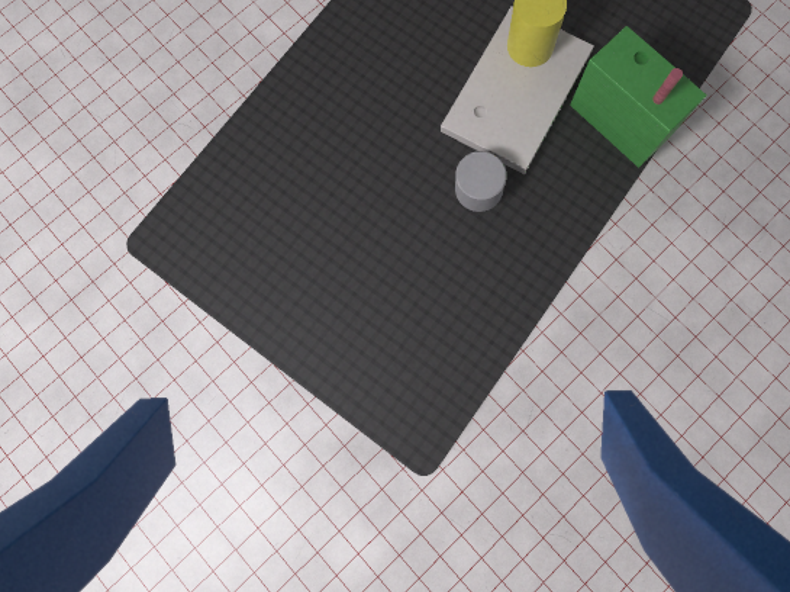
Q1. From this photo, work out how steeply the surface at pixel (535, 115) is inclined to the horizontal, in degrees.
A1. 0

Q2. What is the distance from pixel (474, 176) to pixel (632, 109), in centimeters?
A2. 10.9

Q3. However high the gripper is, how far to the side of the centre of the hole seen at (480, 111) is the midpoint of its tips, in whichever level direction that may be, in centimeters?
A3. 20.6

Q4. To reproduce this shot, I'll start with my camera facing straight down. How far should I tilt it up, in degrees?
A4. 10

